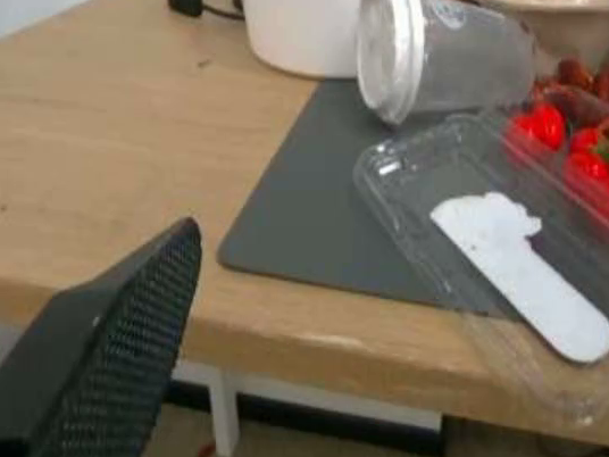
The depth of the tomato tray at (537, 255) is 29 cm.
From where the picture was taken, point (67, 383) is about 8 cm away.
The straight-line distance between point (468, 152) and the tomato tray at (537, 255) is 9 cm.
Point (349, 439) and point (111, 131) are 87 cm apart.
As the crow flies, point (126, 433) to point (28, 85) is 47 cm.
Point (77, 393) sits 8 cm from the camera.
